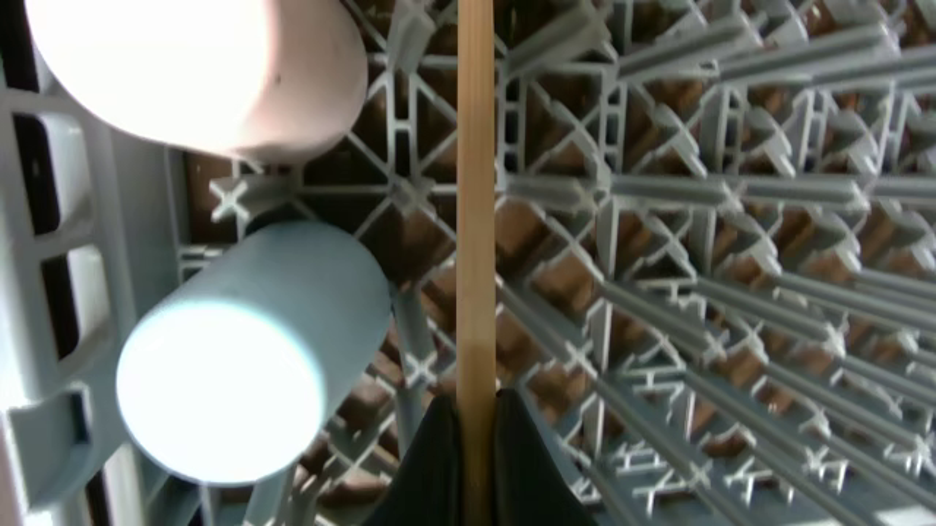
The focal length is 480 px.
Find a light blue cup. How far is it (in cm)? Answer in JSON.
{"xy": [249, 355], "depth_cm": 12.4}
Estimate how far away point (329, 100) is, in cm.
15.6
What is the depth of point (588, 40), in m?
0.145
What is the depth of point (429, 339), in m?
0.162
